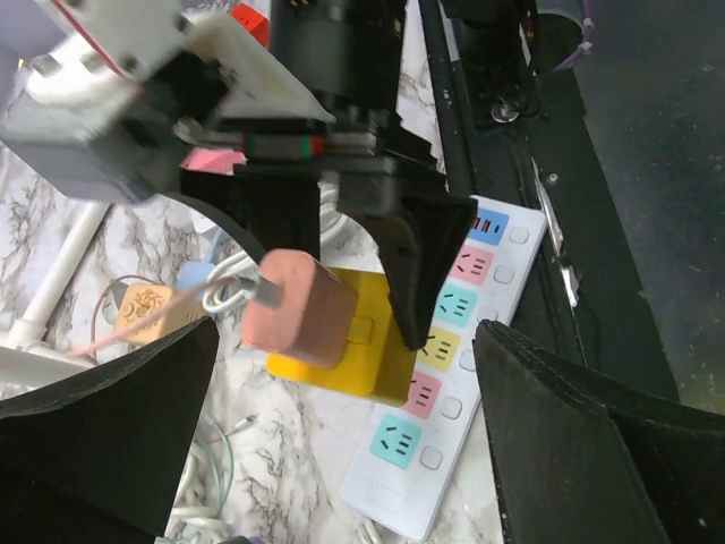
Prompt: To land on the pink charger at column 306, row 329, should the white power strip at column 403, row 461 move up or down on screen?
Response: up

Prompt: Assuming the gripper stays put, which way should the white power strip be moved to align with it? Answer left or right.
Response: left

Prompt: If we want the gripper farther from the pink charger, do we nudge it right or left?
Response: right

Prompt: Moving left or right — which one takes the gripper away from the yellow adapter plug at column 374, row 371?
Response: left

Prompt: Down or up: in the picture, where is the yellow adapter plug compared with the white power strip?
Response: up

